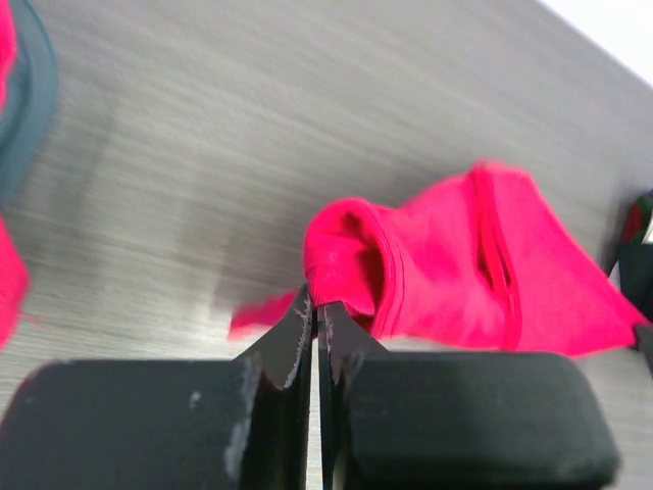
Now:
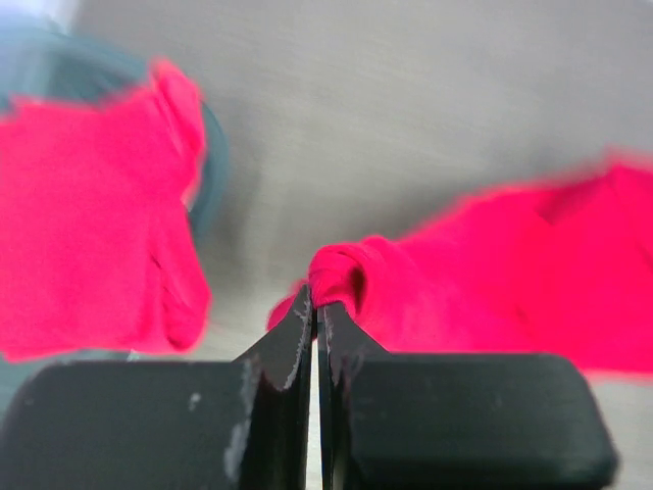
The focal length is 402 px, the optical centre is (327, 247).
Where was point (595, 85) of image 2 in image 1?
[482, 68]
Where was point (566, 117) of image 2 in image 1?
[459, 96]
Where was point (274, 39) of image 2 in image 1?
out of view
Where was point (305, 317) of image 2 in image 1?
on the gripper
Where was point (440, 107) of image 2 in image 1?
[339, 66]
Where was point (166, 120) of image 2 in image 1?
out of view
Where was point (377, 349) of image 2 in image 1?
on the gripper
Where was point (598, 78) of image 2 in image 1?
[484, 62]
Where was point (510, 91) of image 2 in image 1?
[408, 61]
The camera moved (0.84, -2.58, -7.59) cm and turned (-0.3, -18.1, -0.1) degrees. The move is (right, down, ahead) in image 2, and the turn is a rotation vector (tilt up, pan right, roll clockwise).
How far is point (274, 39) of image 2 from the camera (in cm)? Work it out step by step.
In image 1: out of view, so can't triangulate
Estimated depth: about 43.6 cm
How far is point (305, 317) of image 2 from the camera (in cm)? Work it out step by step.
In image 1: it moves with the camera, so can't triangulate
Estimated depth: about 11.1 cm
